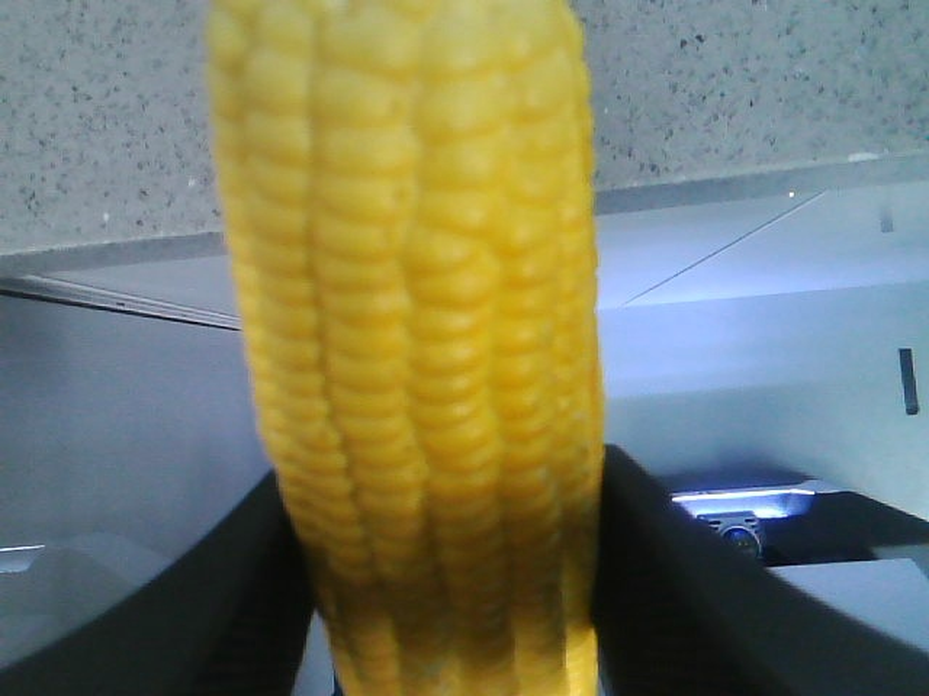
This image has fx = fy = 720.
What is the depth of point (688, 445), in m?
1.070
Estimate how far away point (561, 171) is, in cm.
7.7
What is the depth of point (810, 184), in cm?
26.0
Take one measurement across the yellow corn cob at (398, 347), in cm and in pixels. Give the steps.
Actual size ≈ 4.3 cm
Endpoints: (248, 354), (595, 339)
Apparent size = sqrt((595 - 248)^2 + (354 - 339)^2) = 347 px
